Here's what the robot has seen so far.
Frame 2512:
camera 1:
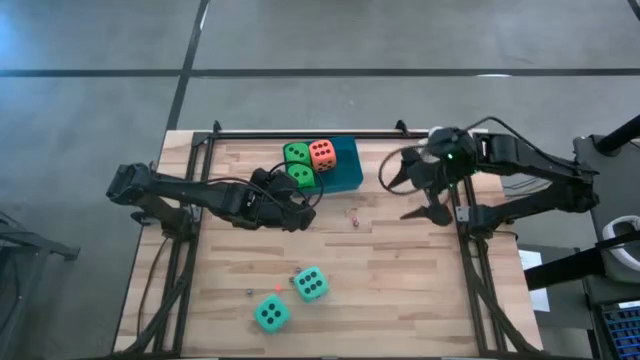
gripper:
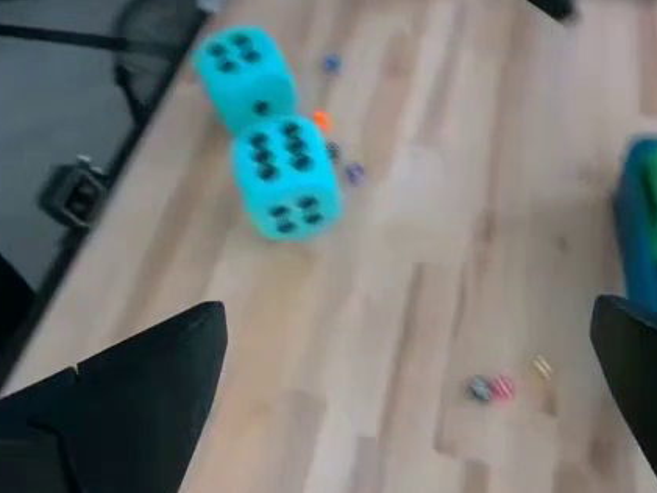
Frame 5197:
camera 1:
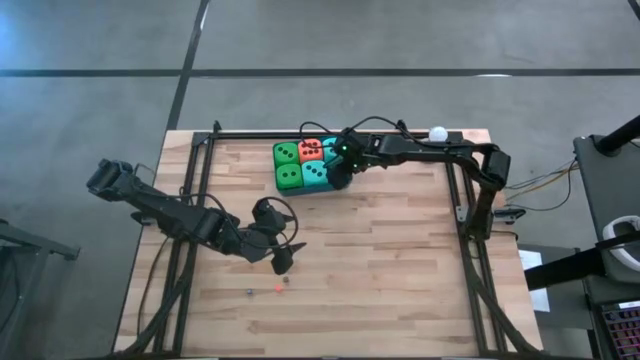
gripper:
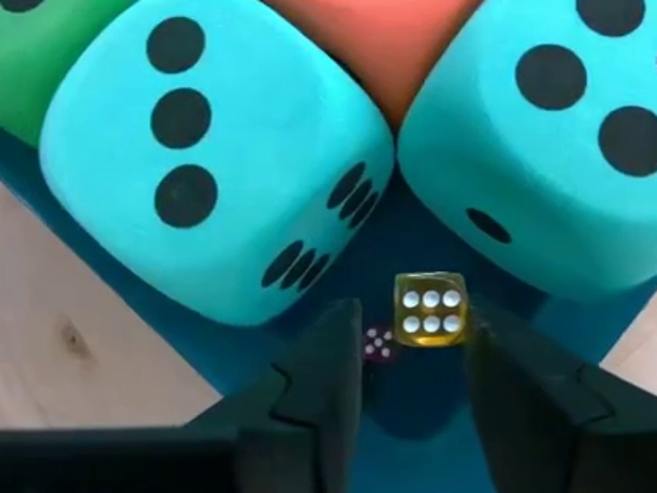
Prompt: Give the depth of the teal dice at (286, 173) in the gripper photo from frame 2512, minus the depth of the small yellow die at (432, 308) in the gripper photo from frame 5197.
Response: 31.3 cm

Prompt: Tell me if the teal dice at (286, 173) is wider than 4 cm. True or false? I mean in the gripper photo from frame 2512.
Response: true

